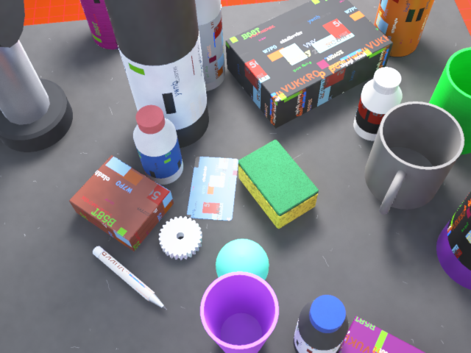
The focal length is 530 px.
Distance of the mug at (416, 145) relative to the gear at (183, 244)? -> It comes to 30.9 centimetres.
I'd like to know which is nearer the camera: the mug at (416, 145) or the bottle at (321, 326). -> The closer one is the bottle.
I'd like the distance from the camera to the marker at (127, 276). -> Depth: 58.8 centimetres.
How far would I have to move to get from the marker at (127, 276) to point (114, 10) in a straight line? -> About 28.0 centimetres.
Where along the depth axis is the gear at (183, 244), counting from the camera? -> It's about 60.4 centimetres away.
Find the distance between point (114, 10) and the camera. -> Approximately 50.1 centimetres.
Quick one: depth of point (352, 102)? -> It's about 71.4 centimetres away.
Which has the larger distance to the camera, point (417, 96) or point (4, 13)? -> Farther: point (417, 96)
